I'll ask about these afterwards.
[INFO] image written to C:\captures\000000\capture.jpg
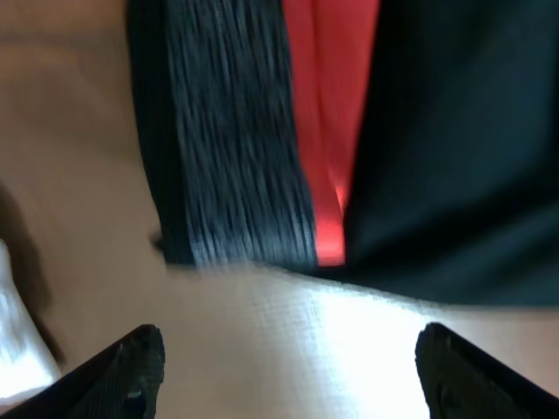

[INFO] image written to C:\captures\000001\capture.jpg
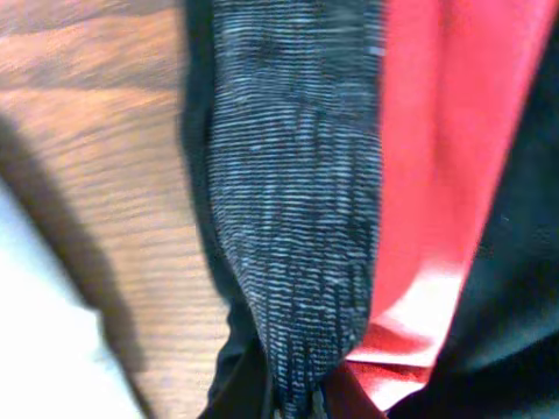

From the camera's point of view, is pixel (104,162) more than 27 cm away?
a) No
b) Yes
a

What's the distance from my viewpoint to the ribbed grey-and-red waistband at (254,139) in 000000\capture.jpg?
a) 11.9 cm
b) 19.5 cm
a

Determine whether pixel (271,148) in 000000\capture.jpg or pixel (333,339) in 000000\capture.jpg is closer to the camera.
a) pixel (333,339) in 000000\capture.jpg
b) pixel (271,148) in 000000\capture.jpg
b

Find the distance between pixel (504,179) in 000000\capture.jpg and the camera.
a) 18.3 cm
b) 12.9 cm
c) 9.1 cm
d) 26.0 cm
b

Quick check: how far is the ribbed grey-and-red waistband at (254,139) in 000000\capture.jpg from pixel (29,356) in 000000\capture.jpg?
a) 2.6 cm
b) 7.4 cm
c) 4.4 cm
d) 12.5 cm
d

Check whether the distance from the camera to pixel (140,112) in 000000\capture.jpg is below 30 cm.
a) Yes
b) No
a

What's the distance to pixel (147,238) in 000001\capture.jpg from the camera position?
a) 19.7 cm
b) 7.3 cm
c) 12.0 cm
c

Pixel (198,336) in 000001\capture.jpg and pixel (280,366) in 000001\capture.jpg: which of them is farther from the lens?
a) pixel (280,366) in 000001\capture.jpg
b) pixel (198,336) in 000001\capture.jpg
b

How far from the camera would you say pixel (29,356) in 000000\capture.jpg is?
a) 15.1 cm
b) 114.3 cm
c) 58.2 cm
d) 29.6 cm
a

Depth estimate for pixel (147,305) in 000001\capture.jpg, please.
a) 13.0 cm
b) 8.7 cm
a

